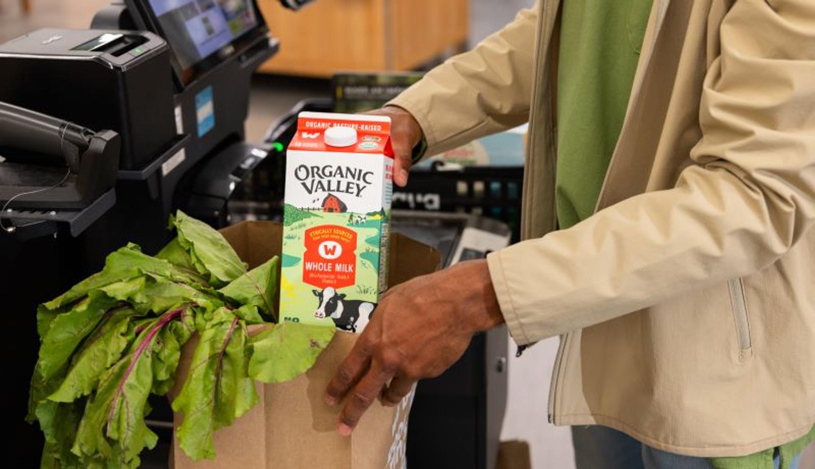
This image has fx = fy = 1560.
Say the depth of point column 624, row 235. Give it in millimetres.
1442 mm
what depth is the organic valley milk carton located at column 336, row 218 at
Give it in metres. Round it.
1.55 m
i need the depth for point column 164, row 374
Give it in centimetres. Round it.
152 cm
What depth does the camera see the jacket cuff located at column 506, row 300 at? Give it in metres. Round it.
1.45 m
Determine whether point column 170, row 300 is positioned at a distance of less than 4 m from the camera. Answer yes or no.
Yes
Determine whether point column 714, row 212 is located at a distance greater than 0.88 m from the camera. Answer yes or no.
Yes
